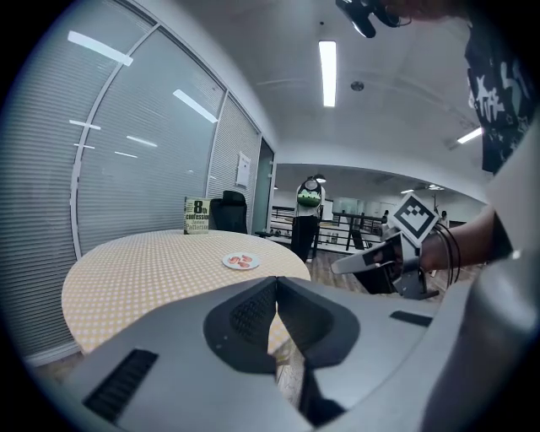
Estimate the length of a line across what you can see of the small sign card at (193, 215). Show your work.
Actual size ~ 17.2 cm
Edge pixels: (183, 215), (209, 217)
Size in the image = sqrt((209 - 183)**2 + (217 - 215)**2) = 26 px
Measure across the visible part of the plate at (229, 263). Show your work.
Actual size ~ 14.6 cm
Edge pixels: (223, 261), (259, 261)
Size in the image = 259 - 223 = 36 px
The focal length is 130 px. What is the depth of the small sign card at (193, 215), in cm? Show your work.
Distance from the camera = focal length * actual size / size in the image = 130 * 17.2 / 26 = 86.0 cm
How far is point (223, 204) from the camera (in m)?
1.369
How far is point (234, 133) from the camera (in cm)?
151.3
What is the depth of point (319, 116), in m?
2.652
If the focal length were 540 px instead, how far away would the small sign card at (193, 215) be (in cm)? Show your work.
Distance from the camera = focal length * actual size / size in the image = 540 * 17.2 / 26 = 357.2 cm
